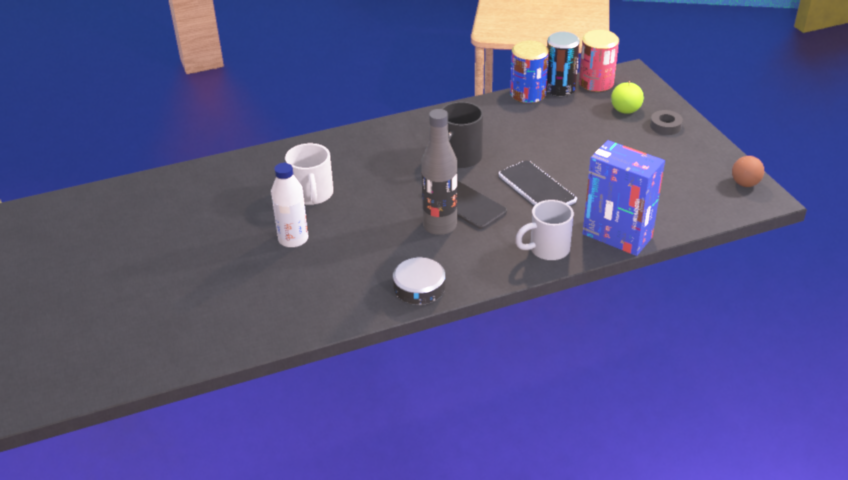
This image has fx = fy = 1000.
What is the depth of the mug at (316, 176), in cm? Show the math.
True size ≈ 11.3 cm
Endpoints: (302, 144), (326, 199)
Size in the image = √((326 − 302)² + (199 − 144)²) = 60 px
Distance from the camera = focal length × true size ÷ size in the image = 1000 × 11.3 ÷ 60 = 188.3 cm
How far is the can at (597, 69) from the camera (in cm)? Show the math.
True size ≈ 12.7 cm
Endpoints: (595, 91), (601, 30)
Size in the image = √((601 − 595)² + (91 − 30)²) = 61 px
Distance from the camera = focal length × true size ÷ size in the image = 1000 × 12.7 ÷ 61 = 208.2 cm
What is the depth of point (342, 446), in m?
2.55
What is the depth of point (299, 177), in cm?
179.9
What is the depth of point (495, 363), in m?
2.76
